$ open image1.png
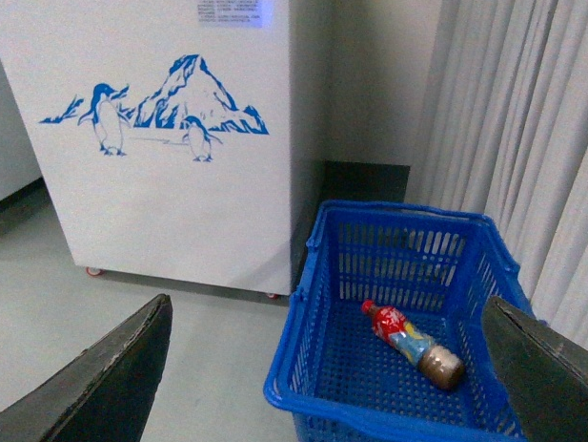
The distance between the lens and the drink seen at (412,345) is 67.3 cm.
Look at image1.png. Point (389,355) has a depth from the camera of 71.8 cm.
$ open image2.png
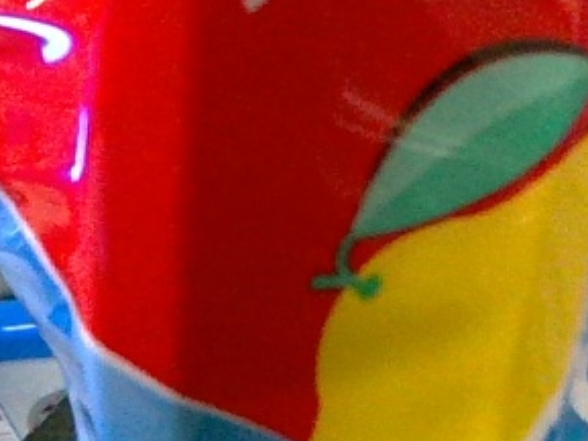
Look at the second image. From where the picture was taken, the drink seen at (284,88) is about 5.7 cm away.
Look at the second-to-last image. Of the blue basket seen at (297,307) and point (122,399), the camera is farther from the blue basket seen at (297,307).
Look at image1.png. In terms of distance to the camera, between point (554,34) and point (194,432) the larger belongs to point (194,432).
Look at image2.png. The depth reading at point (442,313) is 6.3 cm.
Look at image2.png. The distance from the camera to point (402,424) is 6.5 cm.
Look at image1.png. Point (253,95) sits 59.2 cm from the camera.
